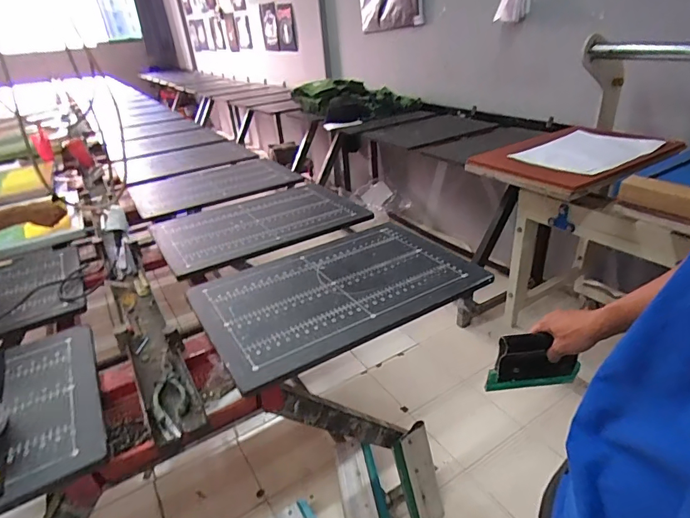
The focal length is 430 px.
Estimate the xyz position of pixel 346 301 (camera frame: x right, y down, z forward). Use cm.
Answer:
(0.5, 9.4, 92.6)

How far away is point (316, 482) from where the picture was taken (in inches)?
59.84

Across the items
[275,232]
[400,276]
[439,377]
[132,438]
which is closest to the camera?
[132,438]

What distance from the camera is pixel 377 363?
6.687 ft

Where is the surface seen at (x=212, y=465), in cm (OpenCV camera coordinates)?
(-51.4, 80.9, 166.5)

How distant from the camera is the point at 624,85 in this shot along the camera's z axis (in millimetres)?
1686

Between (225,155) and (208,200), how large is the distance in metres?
0.680

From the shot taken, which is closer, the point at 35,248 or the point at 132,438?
the point at 132,438

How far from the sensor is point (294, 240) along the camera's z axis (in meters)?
1.256

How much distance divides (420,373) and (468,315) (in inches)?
15.24

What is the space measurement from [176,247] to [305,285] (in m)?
0.438

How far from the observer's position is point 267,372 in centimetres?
75.0

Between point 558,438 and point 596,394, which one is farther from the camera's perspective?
point 558,438

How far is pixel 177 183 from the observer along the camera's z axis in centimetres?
187.6

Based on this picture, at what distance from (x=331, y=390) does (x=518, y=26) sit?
6.384 ft

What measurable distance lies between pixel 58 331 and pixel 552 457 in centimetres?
155.7

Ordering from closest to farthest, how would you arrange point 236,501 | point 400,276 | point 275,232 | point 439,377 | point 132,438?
point 132,438 < point 400,276 < point 275,232 < point 236,501 < point 439,377

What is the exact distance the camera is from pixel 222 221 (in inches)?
56.21

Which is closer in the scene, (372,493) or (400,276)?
(400,276)

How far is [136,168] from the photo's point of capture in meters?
2.237

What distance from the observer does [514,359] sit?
0.715 metres

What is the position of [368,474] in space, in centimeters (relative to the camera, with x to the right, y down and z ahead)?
(8.0, 72.4, 141.2)

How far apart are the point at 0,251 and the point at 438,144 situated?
5.873ft
